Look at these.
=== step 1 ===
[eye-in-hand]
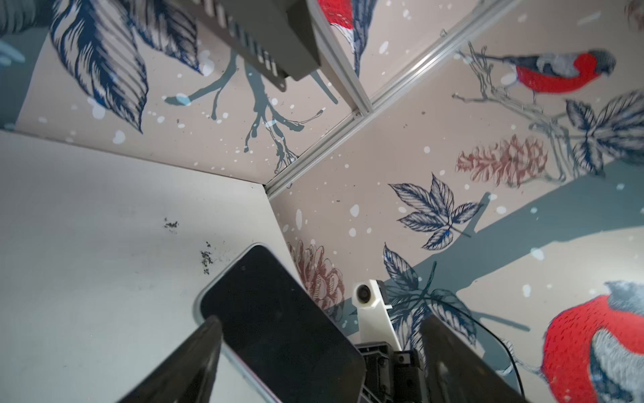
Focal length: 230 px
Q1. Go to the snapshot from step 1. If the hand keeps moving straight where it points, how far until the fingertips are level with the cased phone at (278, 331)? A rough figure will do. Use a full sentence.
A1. Depth-wise, along the approach, the cased phone at (278, 331) lies in front of the fingers by 0.04 m.

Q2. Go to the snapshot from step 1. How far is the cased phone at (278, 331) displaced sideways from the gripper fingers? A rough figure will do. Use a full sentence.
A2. The horizontal offset in the image from the tool tip to the cased phone at (278, 331) is 0.03 m to the left.

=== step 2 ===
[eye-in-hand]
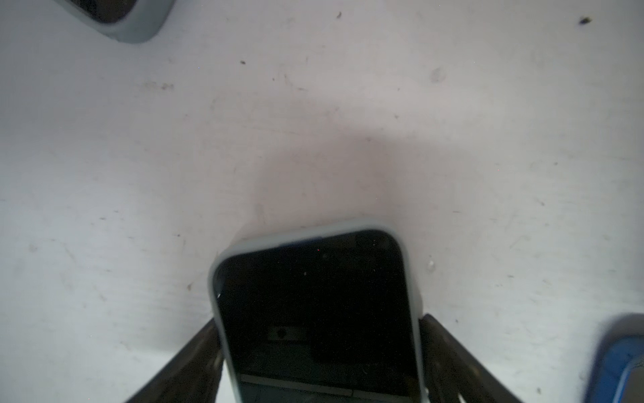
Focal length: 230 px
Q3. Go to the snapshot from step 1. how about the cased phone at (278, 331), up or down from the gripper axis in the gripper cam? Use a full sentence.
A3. In the camera picture, the vertical way to aim at the cased phone at (278, 331) is down.

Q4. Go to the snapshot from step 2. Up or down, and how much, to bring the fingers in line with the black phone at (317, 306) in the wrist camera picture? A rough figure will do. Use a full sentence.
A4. In the gripper frame, the vertical correction needed to align with the black phone at (317, 306) is 0.02 m up.

